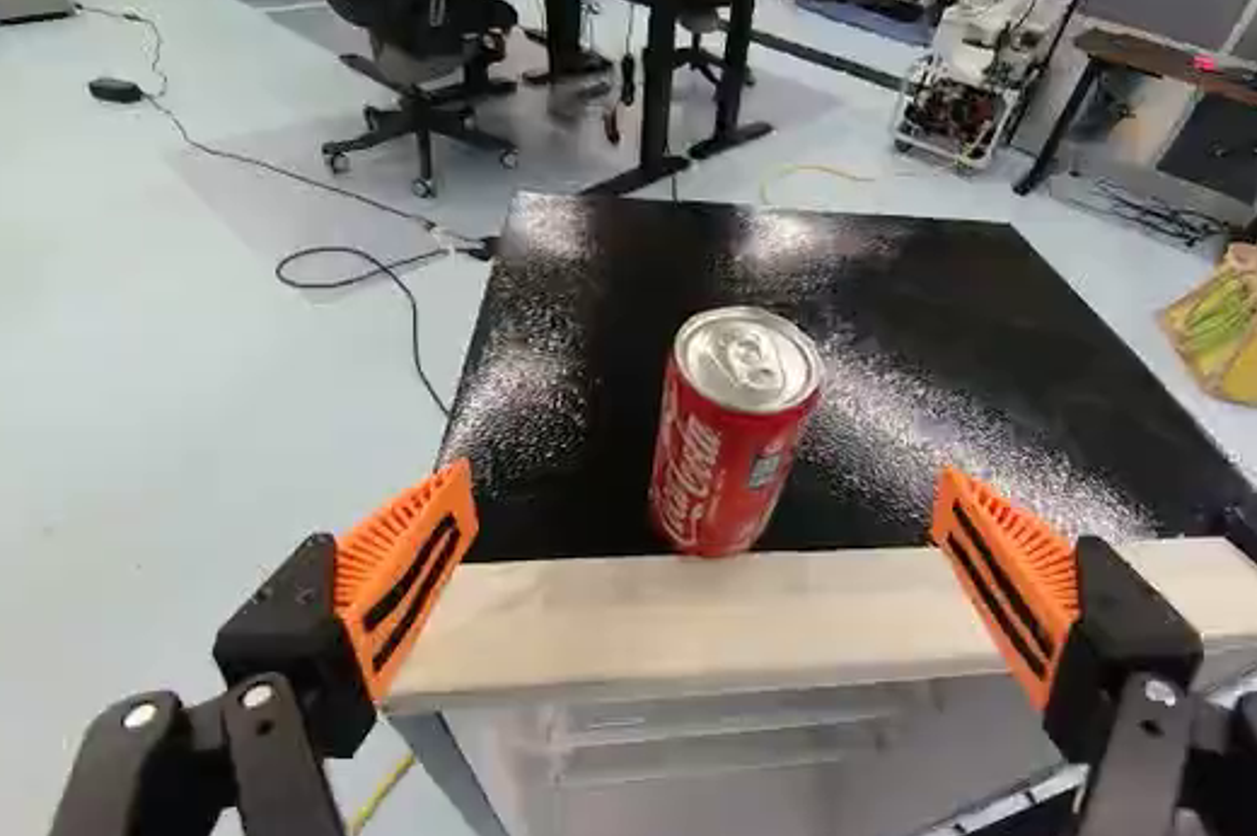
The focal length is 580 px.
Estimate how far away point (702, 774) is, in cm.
64.4
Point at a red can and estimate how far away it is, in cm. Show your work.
Location: (743, 370)
Edge pixels: (664, 411), (792, 454)
Apparent size = √((792 − 664)² + (454 − 411)²) = 135 px
Actual size ≈ 5.0 cm
Distance from the camera = focal length × actual size / apparent size = 580 × 5.0 / 135 = 21.5 cm
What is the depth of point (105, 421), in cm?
113.8
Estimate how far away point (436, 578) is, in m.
0.155
